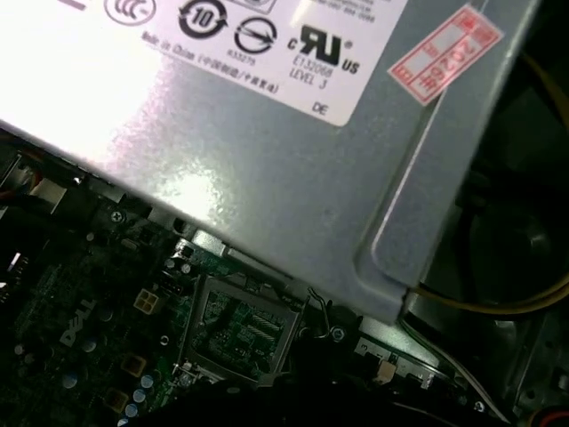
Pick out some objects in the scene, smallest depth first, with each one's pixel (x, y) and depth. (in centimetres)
silver metal power supply: [282, 130]; 4.5 cm
yellow cable: [472, 308]; 13.2 cm
green computer motherboard: [102, 330]; 18.1 cm

